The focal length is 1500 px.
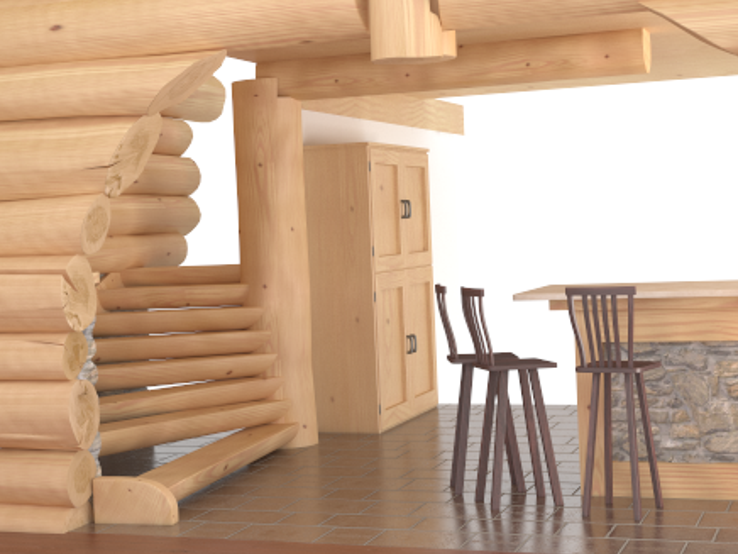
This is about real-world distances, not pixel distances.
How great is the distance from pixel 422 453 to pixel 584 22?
337cm

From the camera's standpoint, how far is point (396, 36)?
7.86 meters

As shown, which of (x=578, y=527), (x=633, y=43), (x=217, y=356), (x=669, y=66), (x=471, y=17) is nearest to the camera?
(x=471, y=17)

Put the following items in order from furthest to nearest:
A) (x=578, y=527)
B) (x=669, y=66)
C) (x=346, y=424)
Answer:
(x=669, y=66) → (x=346, y=424) → (x=578, y=527)

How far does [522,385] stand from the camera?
937 cm

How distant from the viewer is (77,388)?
343 inches

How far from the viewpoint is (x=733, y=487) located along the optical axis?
9201 millimetres

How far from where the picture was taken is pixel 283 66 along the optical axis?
461 inches

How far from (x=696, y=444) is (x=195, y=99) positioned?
594 centimetres

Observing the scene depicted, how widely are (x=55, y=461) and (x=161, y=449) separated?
3.16 metres

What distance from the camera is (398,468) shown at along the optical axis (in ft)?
35.0

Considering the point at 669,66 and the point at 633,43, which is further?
the point at 669,66

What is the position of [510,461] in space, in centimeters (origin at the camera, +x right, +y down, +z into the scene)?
(91, 120, 991)

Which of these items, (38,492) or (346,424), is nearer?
(38,492)

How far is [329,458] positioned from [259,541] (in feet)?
9.55

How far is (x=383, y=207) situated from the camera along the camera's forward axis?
12.9m

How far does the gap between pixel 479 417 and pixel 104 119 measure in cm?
563

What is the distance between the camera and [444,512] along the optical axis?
9038 millimetres

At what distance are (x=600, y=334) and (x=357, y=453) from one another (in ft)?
10.6

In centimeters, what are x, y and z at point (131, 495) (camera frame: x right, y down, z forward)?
(-142, 131, 890)

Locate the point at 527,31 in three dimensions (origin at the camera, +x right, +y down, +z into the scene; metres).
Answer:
(1.11, -1.73, 10.72)

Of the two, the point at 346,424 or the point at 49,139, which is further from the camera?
the point at 346,424

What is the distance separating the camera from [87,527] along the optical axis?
8.84m
